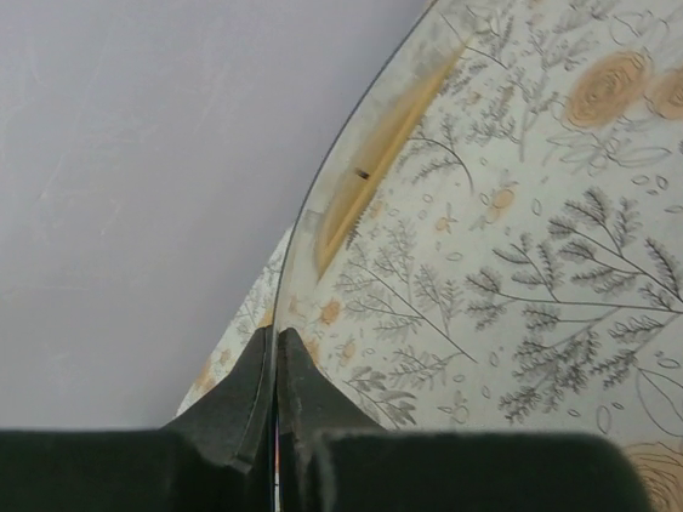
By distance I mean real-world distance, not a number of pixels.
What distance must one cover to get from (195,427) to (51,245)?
0.497 metres

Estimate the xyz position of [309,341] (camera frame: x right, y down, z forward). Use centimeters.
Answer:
(-2.4, 6.3, 38.3)

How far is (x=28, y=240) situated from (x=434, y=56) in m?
0.407

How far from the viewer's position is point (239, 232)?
0.549 metres

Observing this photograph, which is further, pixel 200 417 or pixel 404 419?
pixel 404 419

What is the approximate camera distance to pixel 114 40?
17.48 inches

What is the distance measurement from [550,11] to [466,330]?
195 millimetres

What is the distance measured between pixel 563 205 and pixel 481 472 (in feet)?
0.792

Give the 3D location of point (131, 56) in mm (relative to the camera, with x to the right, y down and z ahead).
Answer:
(-187, -178, 453)

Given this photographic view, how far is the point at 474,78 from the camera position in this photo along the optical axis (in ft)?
1.162

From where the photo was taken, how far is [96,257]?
512 mm

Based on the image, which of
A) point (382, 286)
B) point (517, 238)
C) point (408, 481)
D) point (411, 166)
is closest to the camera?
point (408, 481)

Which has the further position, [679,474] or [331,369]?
[331,369]

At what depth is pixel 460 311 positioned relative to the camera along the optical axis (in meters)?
0.276

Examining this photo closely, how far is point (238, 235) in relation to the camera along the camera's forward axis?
0.551 meters

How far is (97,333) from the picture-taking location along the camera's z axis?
1.783ft

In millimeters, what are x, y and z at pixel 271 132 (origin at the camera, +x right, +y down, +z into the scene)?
(-71, -122, 519)

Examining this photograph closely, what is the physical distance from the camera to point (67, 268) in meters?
0.507

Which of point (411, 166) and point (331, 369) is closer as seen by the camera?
point (331, 369)

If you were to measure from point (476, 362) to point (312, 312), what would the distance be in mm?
169

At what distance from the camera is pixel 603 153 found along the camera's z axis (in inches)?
9.75

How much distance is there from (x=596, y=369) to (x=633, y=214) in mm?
65

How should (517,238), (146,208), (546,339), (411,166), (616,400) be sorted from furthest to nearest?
1. (146,208)
2. (411,166)
3. (517,238)
4. (546,339)
5. (616,400)
